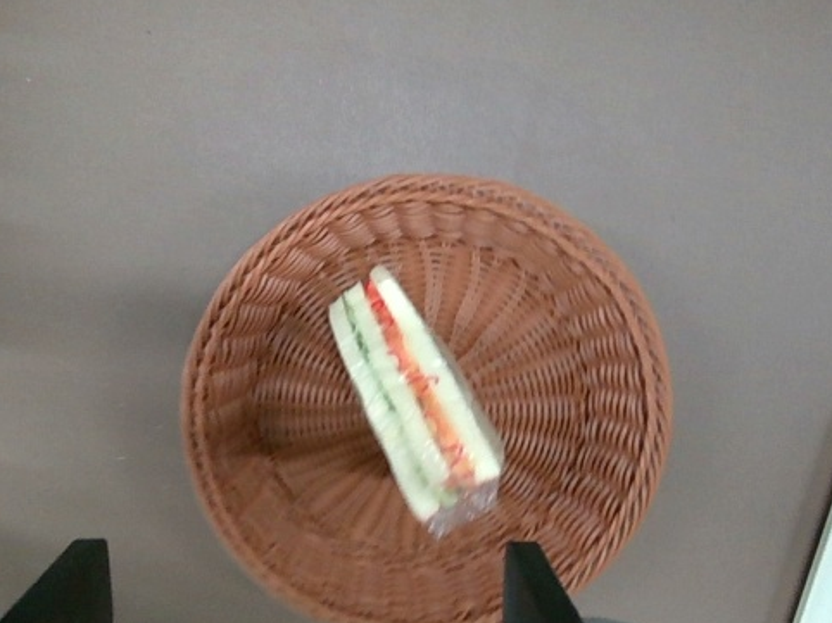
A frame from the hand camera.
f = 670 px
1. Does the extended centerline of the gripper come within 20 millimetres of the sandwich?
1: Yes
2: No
2
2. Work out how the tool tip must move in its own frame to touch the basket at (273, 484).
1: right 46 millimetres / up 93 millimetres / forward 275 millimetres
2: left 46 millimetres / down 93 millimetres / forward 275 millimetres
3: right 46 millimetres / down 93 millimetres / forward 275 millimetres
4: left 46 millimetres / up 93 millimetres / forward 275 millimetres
2
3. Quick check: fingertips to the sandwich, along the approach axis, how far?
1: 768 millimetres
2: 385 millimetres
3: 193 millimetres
3
